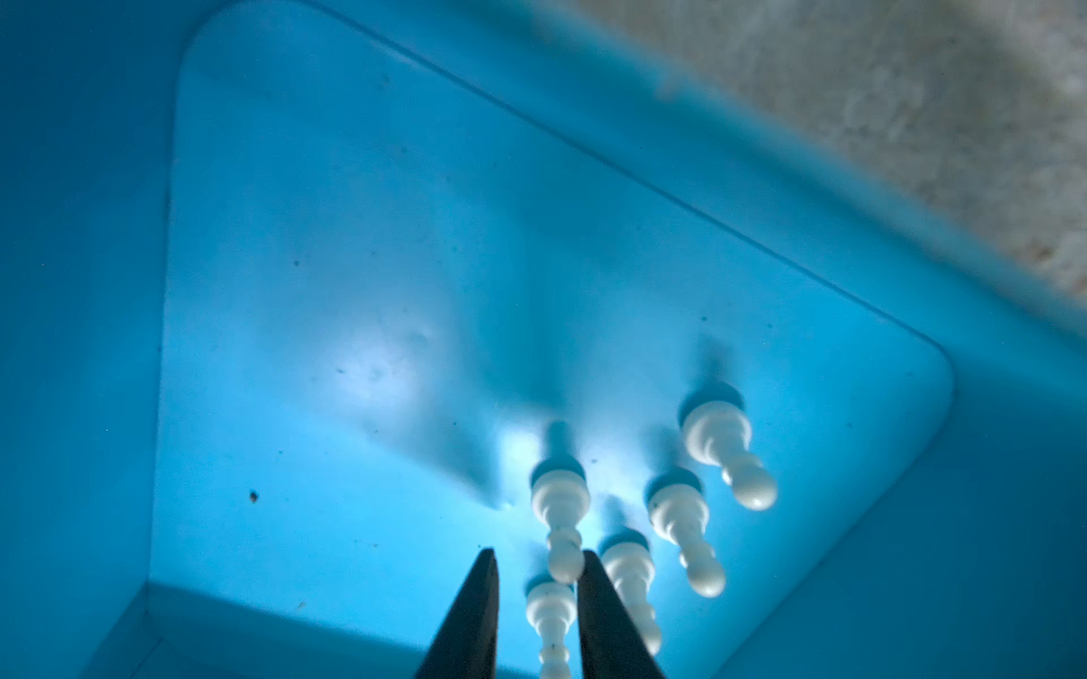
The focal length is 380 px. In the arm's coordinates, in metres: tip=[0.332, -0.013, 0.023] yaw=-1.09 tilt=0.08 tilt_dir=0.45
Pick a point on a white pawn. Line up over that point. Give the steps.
White pawn: pixel (715, 425)
Where the gripper would land: (532, 521)
Gap right in the picture ≈ 0.043 m
Gap up in the picture ≈ 0.033 m
Picture right, in the arm's axes = (cos(yaw), sin(yaw)) = (cos(-1.09), sin(-1.09)) = (0.462, -0.887)
Picture up, in the arm's axes = (-sin(yaw), cos(yaw)) = (0.887, 0.462)
Move = gap right × picture right + gap up × picture up = 0.043 × (0.462, -0.887) + 0.033 × (0.887, 0.462) = (0.049, -0.023) m
New position = tip + move = (0.332, -0.013) + (0.049, -0.023) = (0.381, -0.036) m
Distance to move = √(0.049² + (-0.023)²) = 0.054 m
Lined up before moving (within 0.02 m)? 0.054 ≥ 0.02, so no
